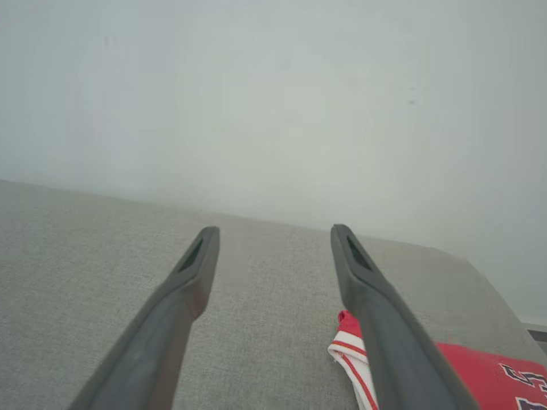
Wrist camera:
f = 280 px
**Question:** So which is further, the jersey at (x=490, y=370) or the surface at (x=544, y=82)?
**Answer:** surface at (x=544, y=82)

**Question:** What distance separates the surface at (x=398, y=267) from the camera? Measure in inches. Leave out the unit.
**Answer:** 15

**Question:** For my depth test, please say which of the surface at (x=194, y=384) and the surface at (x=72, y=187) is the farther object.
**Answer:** surface at (x=72, y=187)

